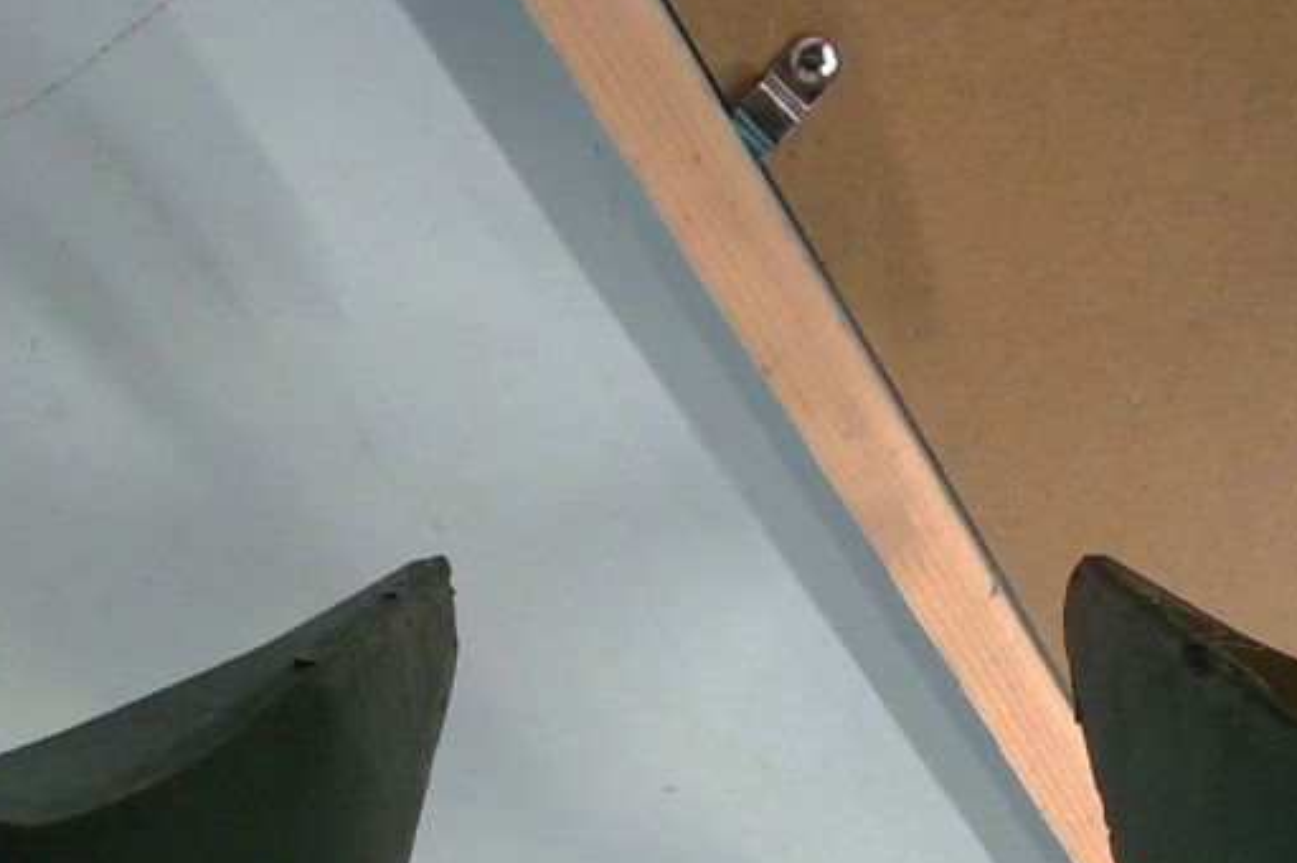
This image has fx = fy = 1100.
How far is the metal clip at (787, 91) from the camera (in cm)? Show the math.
Actual size ≈ 1.8 cm
Opposite edges: (744, 142), (830, 42)
Apparent size = √((830 − 744)² + (142 − 42)²) = 132 px
Depth = focal length × actual size / apparent size = 1100 × 1.8 / 132 = 15.0 cm
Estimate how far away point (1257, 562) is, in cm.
19.9
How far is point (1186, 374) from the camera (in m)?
0.181
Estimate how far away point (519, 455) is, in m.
0.185
